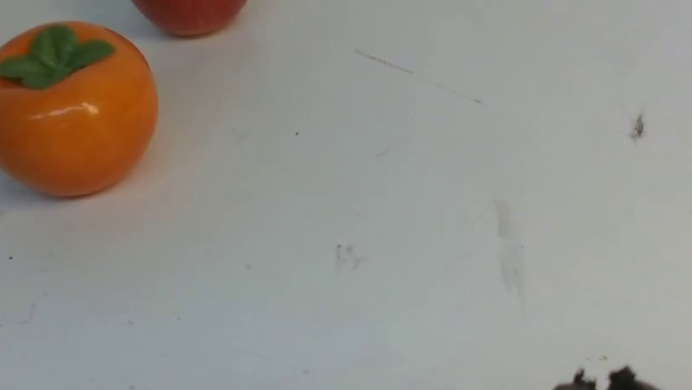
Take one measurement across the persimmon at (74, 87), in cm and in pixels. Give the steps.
Real size ≈ 8.1 cm
Edge pixels: (26, 184), (104, 28)
Size in pixels = sqrt((104 - 26)^2 + (184 - 28)^2) = 174 px
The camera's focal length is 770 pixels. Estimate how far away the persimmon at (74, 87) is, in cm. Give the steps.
Distance = focal length * real size / size in pixels = 770 * 8.1 / 174 = 35.8 cm
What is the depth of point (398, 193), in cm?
34.6
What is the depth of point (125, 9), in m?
0.508
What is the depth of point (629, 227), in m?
0.314
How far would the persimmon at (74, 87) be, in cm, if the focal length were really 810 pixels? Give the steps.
Distance = focal length * real size / size in pixels = 810 * 8.1 / 174 = 37.7 cm
